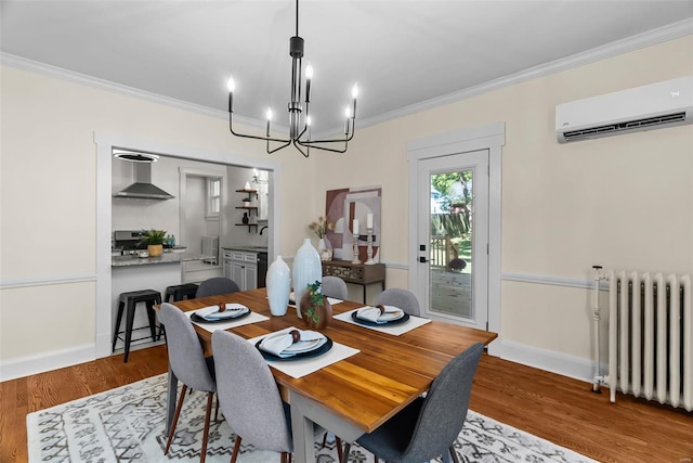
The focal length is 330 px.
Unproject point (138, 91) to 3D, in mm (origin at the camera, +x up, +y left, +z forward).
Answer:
(1368, 2041, 3271)

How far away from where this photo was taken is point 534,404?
90.6 inches

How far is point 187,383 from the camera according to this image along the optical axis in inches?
66.6

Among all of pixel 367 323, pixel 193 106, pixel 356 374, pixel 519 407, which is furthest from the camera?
pixel 193 106

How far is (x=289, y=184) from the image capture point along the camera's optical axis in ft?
15.0

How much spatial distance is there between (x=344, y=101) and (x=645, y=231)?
280 cm

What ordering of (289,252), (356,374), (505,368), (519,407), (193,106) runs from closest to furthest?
1. (356,374)
2. (519,407)
3. (505,368)
4. (193,106)
5. (289,252)

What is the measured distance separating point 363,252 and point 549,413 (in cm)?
246

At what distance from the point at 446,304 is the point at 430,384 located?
2499 millimetres

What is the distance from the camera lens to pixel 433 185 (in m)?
3.59

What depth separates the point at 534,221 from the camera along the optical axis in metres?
2.90

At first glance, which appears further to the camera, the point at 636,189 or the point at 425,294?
the point at 425,294

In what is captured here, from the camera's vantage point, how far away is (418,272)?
3705 millimetres

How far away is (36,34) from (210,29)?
1.25 metres

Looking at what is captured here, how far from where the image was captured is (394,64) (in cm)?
273

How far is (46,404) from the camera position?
230 cm

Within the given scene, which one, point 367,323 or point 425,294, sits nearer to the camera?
point 367,323

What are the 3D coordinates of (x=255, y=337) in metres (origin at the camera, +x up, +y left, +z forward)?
(-0.50, 0.43, 1.57)

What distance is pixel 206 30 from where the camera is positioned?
2262 mm

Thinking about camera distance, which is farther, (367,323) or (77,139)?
(77,139)

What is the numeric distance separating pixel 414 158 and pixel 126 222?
5.22 metres

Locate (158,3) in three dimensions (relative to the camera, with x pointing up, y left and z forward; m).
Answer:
(1.36, 1.12, 1.99)

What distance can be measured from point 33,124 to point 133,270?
152 centimetres
